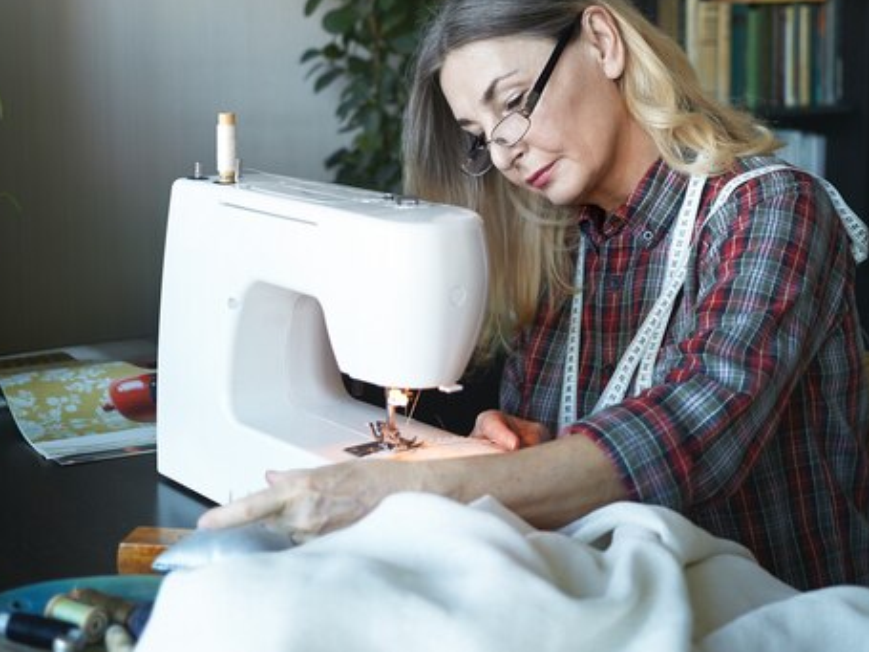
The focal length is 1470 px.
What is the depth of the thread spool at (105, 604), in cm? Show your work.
Edge pixels: (70, 591), (130, 616)
Physical span ≈ 4.8 cm
Span in pixels = sqrt((130 - 70)^2 + (616 - 591)^2) = 65 px
Distance from the camera = focal length * physical span / span in pixels = 1470 * 4.8 / 65 = 108.6 cm
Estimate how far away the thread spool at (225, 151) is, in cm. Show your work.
Edge pixels: (226, 111), (227, 183)
Physical span ≈ 8.0 cm
Span in pixels = sqrt((227 - 226)^2 + (183 - 111)^2) = 72 px
Distance from the camera = focal length * physical span / span in pixels = 1470 * 8.0 / 72 = 163.3 cm
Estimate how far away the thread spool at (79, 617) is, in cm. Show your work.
Edge pixels: (49, 598), (105, 629)
Physical span ≈ 4.6 cm
Span in pixels = sqrt((105 - 49)^2 + (629 - 598)^2) = 64 px
Distance from the camera = focal length * physical span / span in pixels = 1470 * 4.6 / 64 = 105.7 cm
